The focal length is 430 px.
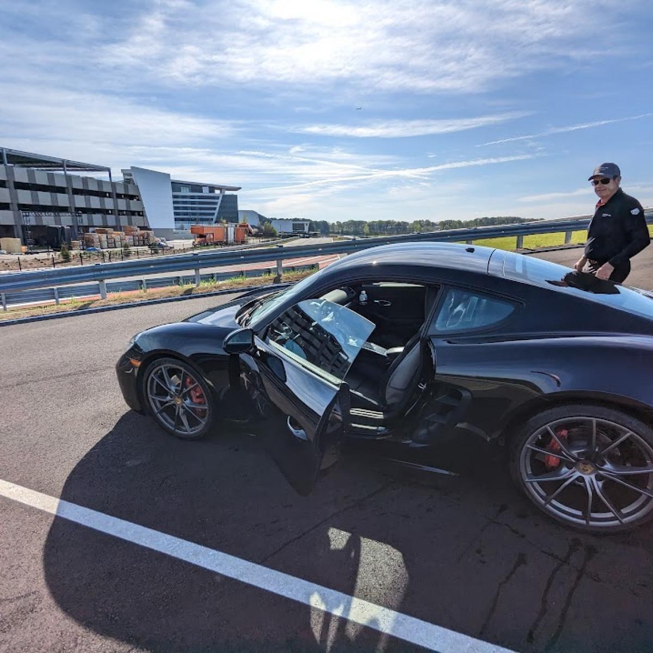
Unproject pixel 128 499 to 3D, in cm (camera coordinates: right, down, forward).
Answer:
(-124, 109, 267)

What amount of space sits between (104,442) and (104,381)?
4.67ft

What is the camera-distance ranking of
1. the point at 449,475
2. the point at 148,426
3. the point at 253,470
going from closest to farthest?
the point at 449,475 → the point at 253,470 → the point at 148,426

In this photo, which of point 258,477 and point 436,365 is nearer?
point 436,365

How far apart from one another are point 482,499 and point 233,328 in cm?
201

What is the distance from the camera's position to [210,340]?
3066 mm

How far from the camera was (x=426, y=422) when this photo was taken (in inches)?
94.7

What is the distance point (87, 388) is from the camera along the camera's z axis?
440 cm

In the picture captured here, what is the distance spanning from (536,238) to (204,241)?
59204 millimetres

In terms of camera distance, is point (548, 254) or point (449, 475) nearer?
point (449, 475)

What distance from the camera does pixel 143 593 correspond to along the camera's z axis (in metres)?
2.00

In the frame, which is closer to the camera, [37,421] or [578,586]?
[578,586]

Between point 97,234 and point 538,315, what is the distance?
2727 inches

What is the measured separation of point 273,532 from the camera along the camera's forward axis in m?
2.36

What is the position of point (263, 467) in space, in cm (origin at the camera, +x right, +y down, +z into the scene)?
(-44, 98, 296)

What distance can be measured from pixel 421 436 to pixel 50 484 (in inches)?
97.3

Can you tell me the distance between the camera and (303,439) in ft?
8.04

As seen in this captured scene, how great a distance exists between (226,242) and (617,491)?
68.4 meters

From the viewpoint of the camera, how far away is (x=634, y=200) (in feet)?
12.6

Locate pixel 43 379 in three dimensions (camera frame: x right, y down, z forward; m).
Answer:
(-3.13, 0.59, 4.70)

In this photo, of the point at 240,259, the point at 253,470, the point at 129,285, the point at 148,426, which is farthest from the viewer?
the point at 129,285

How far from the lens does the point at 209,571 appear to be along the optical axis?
6.92 ft

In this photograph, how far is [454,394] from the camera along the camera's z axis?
2.33 meters
